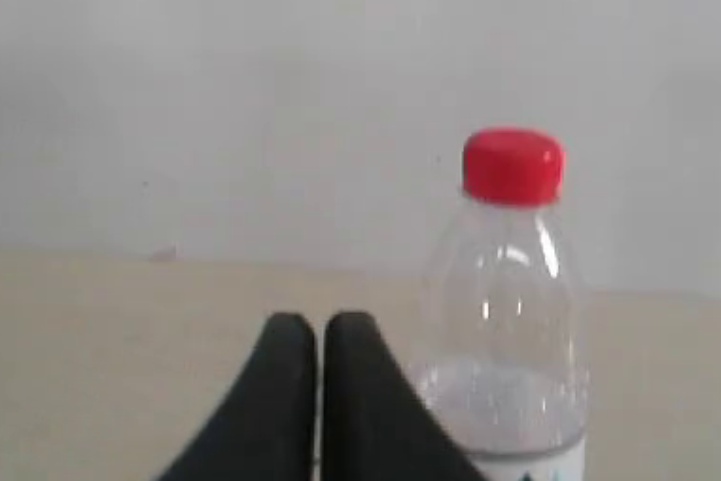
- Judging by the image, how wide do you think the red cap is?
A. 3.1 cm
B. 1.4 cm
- A. 3.1 cm
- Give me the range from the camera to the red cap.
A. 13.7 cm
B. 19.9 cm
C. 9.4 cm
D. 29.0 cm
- D. 29.0 cm
